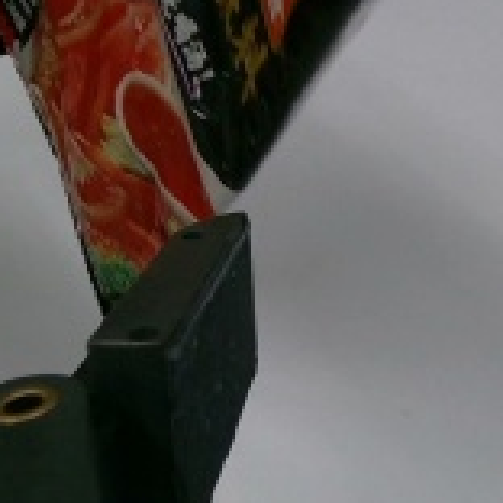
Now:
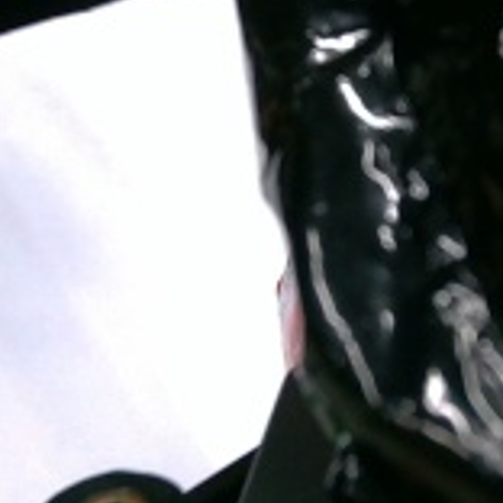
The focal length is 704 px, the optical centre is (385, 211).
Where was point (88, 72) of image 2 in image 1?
hidden
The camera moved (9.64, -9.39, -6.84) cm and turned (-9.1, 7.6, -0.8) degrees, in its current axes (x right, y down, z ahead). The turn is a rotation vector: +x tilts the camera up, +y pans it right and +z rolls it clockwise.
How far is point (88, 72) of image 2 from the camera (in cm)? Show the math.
Match in image 1: hidden, so can't triangulate
Estimated depth ≈ 51.2 cm
